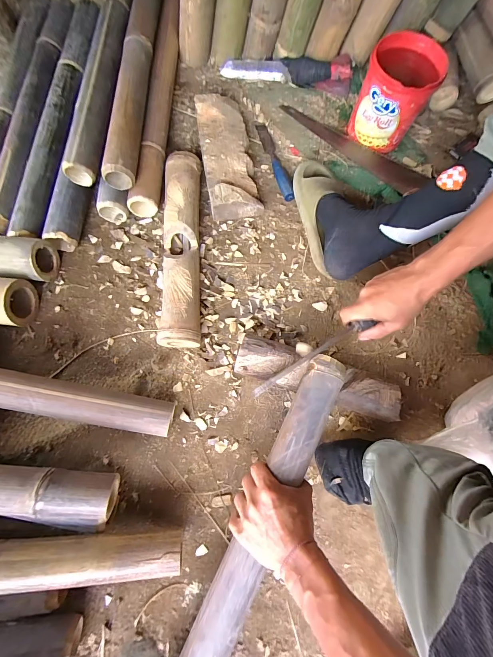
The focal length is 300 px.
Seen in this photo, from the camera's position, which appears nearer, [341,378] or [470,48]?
[341,378]

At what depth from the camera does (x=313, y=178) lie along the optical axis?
1.941 feet

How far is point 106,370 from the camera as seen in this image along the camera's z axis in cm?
53.8

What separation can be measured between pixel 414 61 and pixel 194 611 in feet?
3.498

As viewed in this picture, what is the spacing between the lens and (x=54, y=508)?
1.218ft

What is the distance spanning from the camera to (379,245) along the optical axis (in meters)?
0.502

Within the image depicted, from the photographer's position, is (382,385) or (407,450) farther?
(382,385)

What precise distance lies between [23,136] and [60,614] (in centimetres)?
82.6

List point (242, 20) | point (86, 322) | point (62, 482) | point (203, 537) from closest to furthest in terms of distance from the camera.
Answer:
1. point (62, 482)
2. point (203, 537)
3. point (86, 322)
4. point (242, 20)

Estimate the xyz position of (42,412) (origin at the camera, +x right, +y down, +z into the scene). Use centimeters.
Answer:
(-30.6, 12.5, 44.6)

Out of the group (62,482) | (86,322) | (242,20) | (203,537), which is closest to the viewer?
(62,482)

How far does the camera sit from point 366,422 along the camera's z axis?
1.706 feet

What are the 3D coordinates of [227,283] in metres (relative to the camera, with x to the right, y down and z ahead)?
(-0.038, -0.090, 0.590)

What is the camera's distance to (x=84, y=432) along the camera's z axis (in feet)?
1.655

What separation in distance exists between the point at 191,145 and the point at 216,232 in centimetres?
23.1

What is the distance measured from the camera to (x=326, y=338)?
56.4 centimetres

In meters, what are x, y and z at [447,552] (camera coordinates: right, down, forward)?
(0.153, 0.171, 0.227)

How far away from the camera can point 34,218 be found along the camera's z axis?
1.858ft

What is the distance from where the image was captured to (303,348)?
1.527ft

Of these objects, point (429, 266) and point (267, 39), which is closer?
point (429, 266)

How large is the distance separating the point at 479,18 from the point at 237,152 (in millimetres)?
621

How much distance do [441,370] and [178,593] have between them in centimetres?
57.2

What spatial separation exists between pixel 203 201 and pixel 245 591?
672 millimetres
